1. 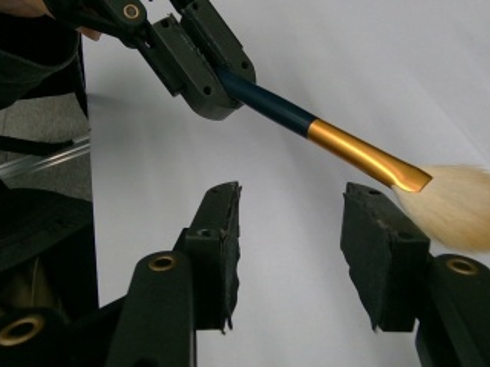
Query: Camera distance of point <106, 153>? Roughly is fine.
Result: about 299 millimeters
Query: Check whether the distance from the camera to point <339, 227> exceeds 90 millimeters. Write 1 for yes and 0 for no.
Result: 1
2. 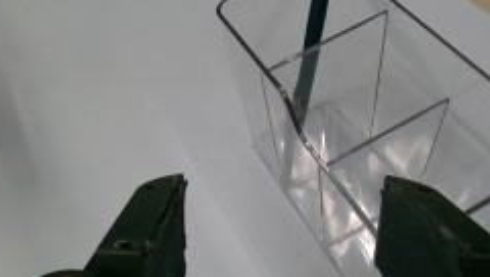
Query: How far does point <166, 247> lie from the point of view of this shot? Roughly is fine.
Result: about 80 millimeters
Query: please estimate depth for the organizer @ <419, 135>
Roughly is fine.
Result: about 183 millimeters
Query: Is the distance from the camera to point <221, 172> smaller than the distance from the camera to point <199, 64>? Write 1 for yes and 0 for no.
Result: 1
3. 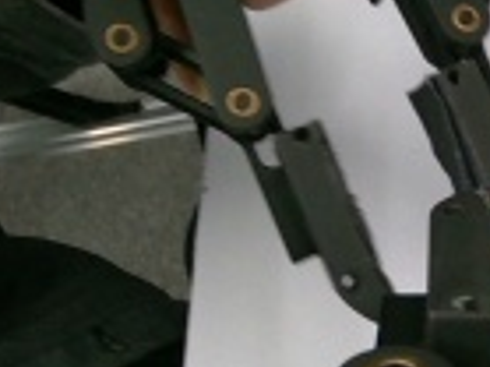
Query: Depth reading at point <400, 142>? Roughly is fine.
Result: about 325 millimeters
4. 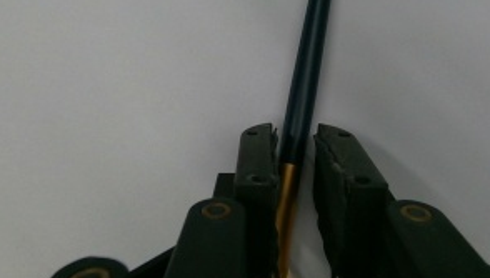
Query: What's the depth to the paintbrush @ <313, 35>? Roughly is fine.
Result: about 111 millimeters
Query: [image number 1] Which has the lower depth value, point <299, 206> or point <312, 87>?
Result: point <299, 206>
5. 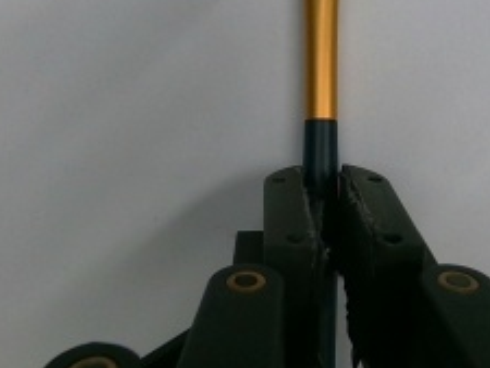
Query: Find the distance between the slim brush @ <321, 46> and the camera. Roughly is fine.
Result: about 108 millimeters
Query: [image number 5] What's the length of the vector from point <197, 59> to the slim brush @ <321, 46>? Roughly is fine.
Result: about 30 millimeters
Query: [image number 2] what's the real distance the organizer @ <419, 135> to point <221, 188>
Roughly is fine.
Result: about 120 millimeters
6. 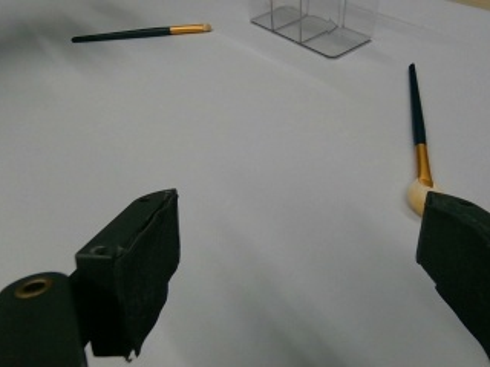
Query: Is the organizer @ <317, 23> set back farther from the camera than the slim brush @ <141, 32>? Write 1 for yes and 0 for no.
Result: 0
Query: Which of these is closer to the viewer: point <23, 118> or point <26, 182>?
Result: point <26, 182>
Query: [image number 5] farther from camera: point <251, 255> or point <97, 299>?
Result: point <97, 299>
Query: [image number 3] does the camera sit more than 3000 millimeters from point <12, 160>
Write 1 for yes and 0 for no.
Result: 0
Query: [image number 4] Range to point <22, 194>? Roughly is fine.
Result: about 115 millimeters
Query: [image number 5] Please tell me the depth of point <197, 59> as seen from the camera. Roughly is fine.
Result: about 114 millimeters
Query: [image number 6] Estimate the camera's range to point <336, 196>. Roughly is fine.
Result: about 190 millimeters
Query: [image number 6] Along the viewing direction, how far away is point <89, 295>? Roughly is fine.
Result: about 66 millimeters
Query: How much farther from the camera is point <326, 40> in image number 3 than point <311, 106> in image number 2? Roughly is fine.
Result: 164 millimeters
